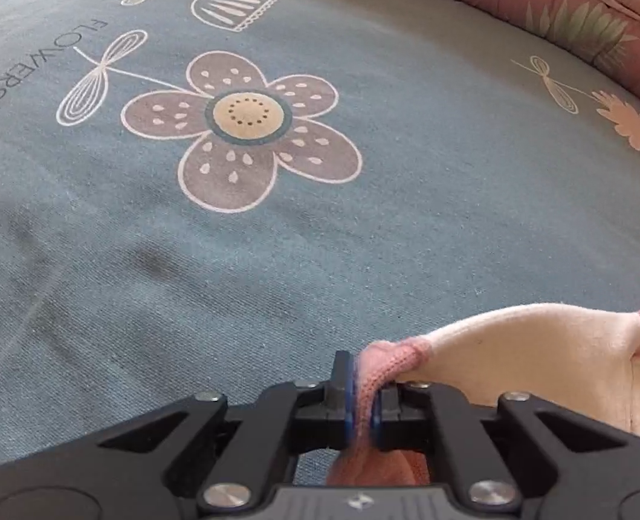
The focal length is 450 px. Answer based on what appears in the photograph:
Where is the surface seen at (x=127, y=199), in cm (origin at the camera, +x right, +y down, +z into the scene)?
(-11.4, -3.5, 24.7)

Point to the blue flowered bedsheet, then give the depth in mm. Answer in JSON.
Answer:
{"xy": [183, 271], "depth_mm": 227}

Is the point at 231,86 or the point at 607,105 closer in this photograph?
the point at 231,86

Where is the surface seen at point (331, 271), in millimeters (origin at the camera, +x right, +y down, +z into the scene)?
(6, 6, 244)

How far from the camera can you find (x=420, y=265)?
256 mm

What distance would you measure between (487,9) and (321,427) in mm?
653

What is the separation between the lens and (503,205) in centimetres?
30.0

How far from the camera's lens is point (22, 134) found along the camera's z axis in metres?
0.263

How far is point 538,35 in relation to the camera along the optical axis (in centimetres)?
54.8

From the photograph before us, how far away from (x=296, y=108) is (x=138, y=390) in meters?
0.225

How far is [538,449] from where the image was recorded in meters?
0.067

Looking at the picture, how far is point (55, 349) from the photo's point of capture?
0.189m

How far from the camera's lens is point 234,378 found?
7.87 inches

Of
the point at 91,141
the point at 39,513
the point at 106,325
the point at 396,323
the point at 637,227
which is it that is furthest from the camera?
the point at 637,227

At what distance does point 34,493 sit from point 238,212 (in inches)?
8.35

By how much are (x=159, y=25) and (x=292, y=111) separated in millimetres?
182

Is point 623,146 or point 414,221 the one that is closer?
point 414,221

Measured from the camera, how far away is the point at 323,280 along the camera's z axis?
239 mm
